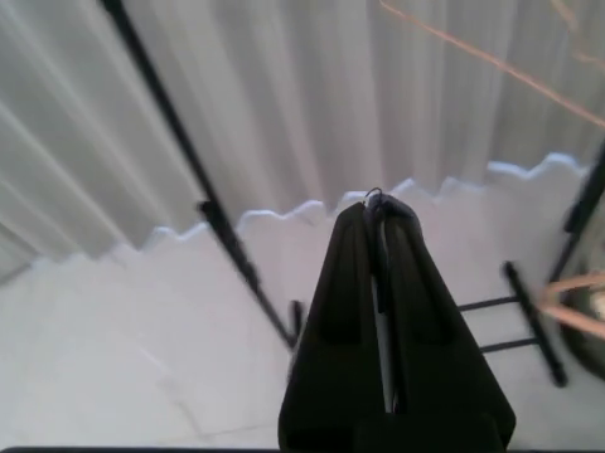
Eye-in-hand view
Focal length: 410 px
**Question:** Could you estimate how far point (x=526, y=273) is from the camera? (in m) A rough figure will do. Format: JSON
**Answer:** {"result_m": 1.29}

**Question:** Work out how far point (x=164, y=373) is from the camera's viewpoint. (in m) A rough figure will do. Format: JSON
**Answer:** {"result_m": 1.33}

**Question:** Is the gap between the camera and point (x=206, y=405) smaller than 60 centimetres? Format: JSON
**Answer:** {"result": false}

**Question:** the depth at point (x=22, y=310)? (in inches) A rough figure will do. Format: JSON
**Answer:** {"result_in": 63}

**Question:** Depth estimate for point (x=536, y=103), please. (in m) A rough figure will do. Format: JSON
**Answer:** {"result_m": 1.29}

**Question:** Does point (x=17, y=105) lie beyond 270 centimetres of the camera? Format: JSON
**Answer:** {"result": false}

